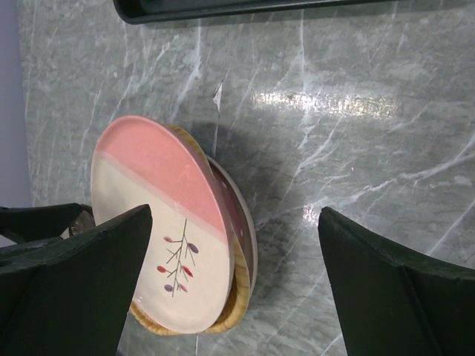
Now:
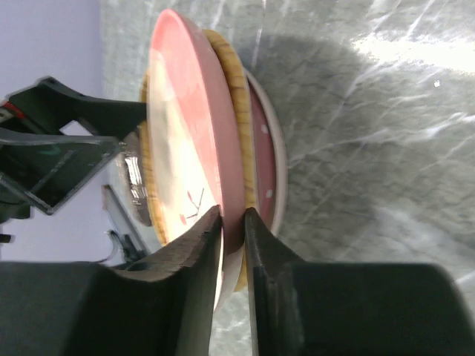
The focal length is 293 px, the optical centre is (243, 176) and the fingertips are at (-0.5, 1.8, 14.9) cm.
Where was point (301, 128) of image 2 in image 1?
[263, 199]
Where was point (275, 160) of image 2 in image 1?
[246, 224]
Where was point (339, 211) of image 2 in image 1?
[303, 258]
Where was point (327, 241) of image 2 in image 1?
[297, 282]
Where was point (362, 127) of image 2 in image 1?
[309, 197]
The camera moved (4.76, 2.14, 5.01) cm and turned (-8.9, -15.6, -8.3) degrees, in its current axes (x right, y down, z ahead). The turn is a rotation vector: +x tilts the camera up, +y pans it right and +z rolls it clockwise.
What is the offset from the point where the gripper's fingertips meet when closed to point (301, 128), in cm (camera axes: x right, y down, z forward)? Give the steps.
In image 1: (263, 199)
Lens distortion: small
Corrected for the turn = (263, 199) rotated by (8.9, 15.6, 8.3) degrees = (346, 162)
Parallax in x = 346 - 301 = 45 px
Pixels from centre = 346 - 243 = 103 px
Depth = (focal length * move right - pixels from centre * move ahead) / parallax = (293 * 4.76 - 103 * 5.01) / 45 = (1394.68 - 516.03) / 45 = 878.65 / 45 = 19.5 cm
Right of the camera = (x - centre x) * depth / focal length = (301 - 243) * 19.5 / 293 = 3.9 cm
Down from the camera = (y - centre y) * depth / focal length = (128 - 176) * 19.5 / 293 = -3.2 cm
Offset = (right, down, depth) - fingertips = (3.9, -3.2, 19.5) - (-0.5, 1.8, 14.9) = (4.4, -5.0, 4.6) cm
Between the fingers? no
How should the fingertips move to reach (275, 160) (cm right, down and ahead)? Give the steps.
In image 1: (246, 224)
Lens distortion: small
Corrected for the turn = (246, 224) rotated by (8.9, 15.6, 8.3) degrees = (323, 185)
Parallax in x = 323 - 275 = 48 px
Pixels from centre = 323 - 243 = 80 px
Depth = (focal length * move right - pixels from centre * move ahead) / parallax = (293 * 4.76 - 80 * 5.01) / 48 = (1394.68 - 400.8) / 48 = 993.88 / 48 = 20.7 cm
Right of the camera = (x - centre x) * depth / focal length = (275 - 243) * 20.7 / 293 = 2.3 cm
Down from the camera = (y - centre y) * depth / focal length = (160 - 176) * 20.7 / 293 = -1.1 cm
Offset = (right, down, depth) - fingertips = (2.3, -1.1, 20.7) - (-0.5, 1.8, 14.9) = (2.8, -2.9, 5.8) cm
Between the fingers? no
